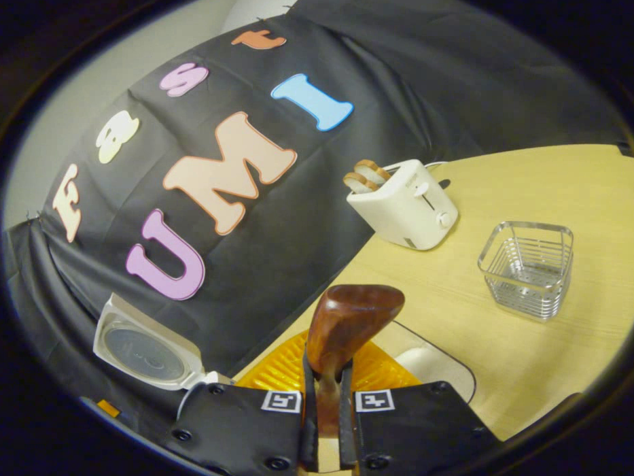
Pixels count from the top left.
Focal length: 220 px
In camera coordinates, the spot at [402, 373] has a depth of 79 mm.
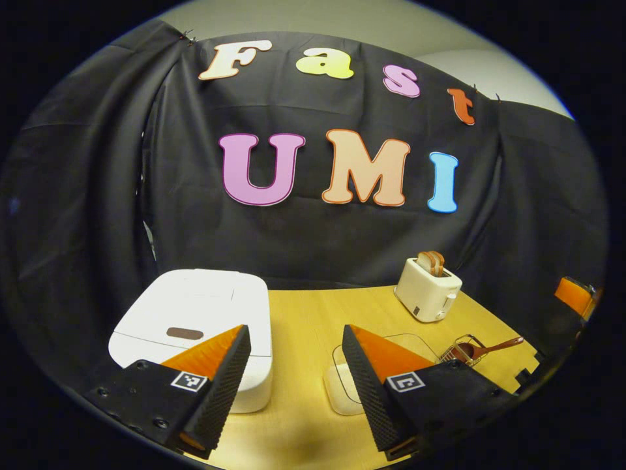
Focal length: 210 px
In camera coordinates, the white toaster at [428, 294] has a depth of 489 mm.
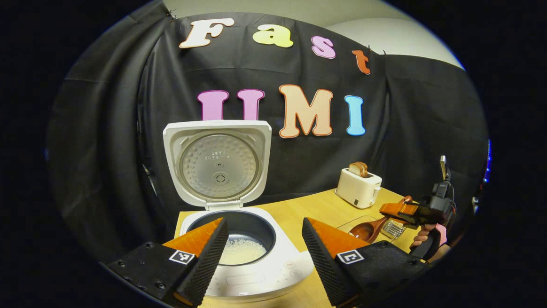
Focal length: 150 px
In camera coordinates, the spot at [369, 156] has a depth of 826 mm.
